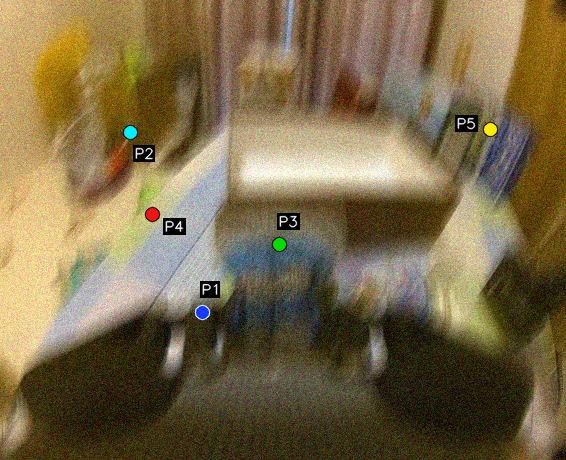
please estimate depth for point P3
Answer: Around 14.0 cm.
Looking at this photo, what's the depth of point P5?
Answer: Around 47.9 cm.
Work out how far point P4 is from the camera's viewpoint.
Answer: Around 41.2 cm.
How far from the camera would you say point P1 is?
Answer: Around 8.9 cm.
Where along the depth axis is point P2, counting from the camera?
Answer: Around 95.4 cm.
